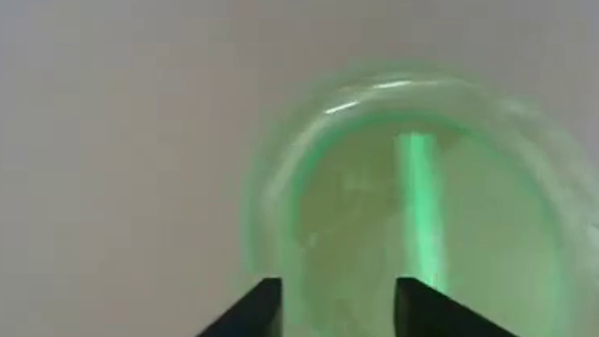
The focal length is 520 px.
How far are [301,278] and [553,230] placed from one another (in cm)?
11.8

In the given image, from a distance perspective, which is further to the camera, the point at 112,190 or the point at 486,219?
the point at 486,219

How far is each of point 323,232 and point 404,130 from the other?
65mm

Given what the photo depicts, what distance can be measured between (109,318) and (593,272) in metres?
0.200

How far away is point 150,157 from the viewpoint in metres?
0.200

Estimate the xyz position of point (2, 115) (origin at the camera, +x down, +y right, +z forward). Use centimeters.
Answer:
(-2.0, -11.2, 19.4)

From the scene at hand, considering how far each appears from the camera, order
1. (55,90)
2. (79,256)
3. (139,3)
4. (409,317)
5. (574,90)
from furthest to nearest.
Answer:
(574,90), (139,3), (55,90), (79,256), (409,317)

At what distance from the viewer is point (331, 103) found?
231mm

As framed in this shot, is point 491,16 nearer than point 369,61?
No

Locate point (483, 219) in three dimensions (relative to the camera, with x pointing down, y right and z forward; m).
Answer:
(0.022, 0.079, 0.222)

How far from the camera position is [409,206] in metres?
0.217

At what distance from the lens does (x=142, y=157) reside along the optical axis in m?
0.199

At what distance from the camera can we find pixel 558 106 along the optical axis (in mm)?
263

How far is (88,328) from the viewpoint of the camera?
16.7cm

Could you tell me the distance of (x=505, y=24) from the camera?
281 mm

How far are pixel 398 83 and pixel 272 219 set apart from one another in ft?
0.308

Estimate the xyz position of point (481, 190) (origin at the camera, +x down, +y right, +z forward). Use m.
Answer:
(0.010, 0.080, 0.229)

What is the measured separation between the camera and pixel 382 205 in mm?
214

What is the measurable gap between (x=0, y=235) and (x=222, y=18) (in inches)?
5.15

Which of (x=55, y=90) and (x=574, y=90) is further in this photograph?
(x=574, y=90)

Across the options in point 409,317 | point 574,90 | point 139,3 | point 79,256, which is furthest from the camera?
point 574,90

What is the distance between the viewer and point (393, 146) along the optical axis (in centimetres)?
22.9

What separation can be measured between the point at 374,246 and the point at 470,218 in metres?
0.047
